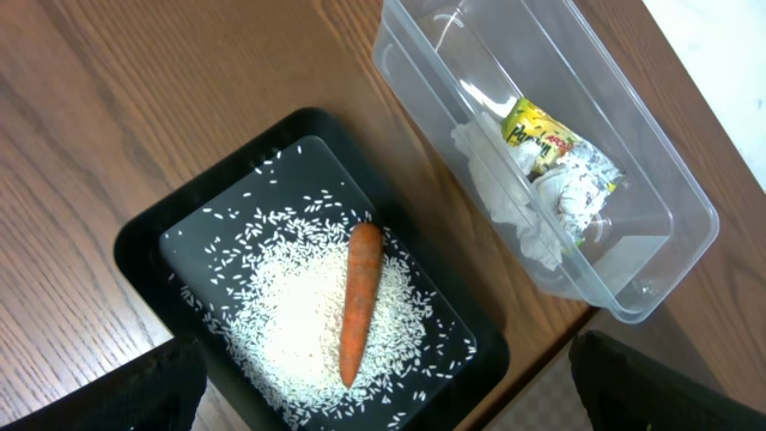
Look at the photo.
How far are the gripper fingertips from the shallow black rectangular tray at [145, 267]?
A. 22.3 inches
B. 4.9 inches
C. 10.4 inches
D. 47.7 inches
C
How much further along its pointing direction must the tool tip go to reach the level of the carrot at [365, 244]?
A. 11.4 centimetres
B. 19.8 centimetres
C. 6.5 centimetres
B
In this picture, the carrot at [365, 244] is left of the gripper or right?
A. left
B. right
A
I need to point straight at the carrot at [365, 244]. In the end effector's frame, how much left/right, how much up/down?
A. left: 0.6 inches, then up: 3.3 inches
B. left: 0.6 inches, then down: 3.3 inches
B
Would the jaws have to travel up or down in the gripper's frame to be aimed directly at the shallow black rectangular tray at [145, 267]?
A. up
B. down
B
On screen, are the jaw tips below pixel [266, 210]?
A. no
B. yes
B
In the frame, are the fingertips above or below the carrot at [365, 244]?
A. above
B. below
B
